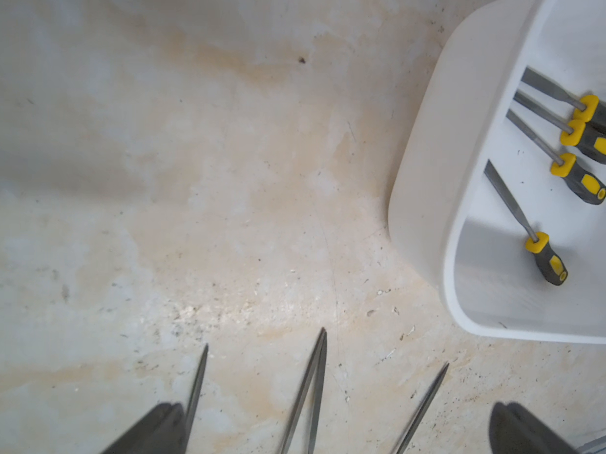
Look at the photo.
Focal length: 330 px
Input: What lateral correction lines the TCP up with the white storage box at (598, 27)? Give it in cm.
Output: right by 14.1 centimeters
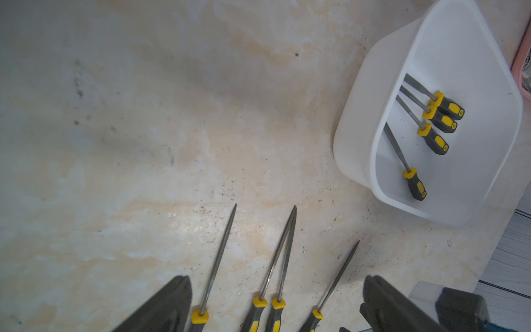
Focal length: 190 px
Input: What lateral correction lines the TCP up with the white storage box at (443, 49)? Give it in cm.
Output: right by 17.6 centimeters
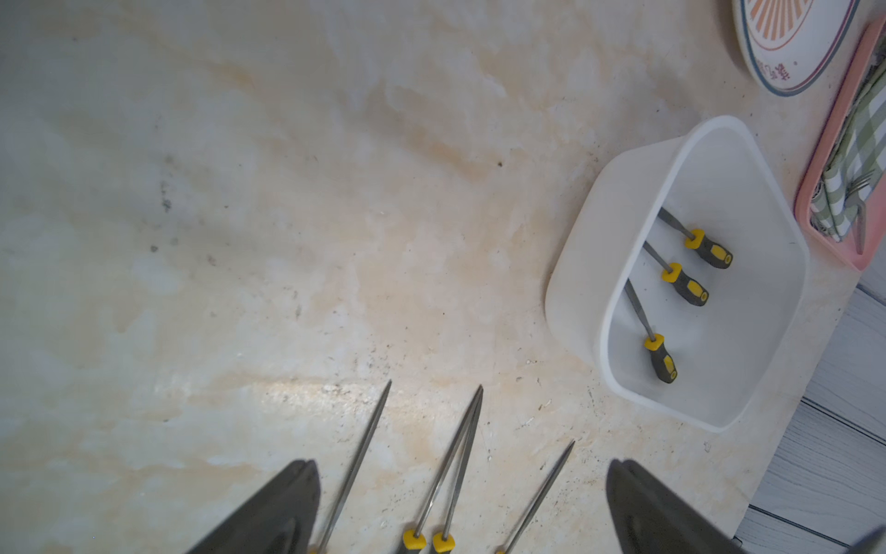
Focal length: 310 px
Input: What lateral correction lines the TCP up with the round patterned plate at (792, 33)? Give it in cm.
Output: right by 28.7 centimeters
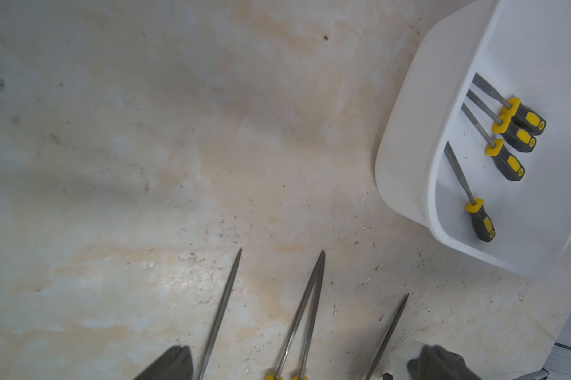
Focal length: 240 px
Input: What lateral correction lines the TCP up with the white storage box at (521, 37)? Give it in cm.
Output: right by 16.9 centimeters
